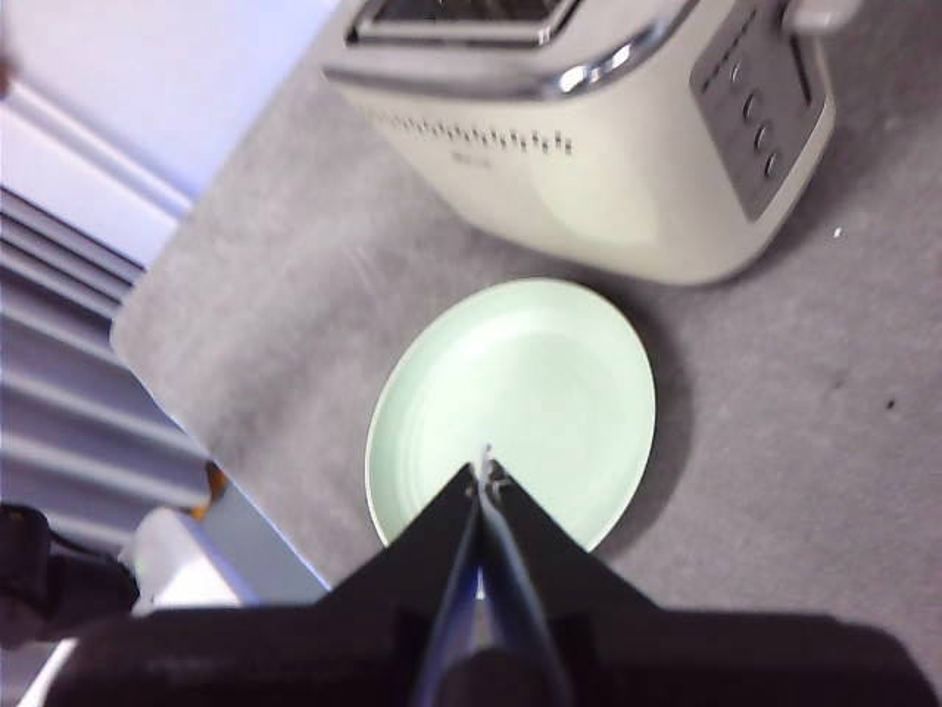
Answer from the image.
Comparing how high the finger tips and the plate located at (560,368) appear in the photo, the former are lower.
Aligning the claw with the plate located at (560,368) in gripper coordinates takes 4.9 cm to the right and 9.1 cm down.
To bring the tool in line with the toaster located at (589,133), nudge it right.
